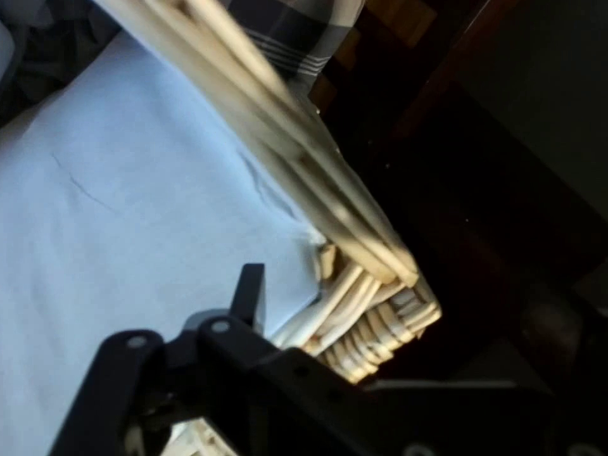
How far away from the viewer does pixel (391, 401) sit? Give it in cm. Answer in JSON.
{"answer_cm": 8.2}
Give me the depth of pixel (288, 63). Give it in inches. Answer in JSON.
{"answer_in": 29.9}
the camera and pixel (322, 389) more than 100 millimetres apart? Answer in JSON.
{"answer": false}
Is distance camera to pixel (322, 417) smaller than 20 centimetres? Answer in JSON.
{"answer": true}
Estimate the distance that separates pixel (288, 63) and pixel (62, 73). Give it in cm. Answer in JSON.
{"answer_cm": 33.8}
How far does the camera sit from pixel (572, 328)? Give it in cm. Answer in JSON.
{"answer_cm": 12.9}
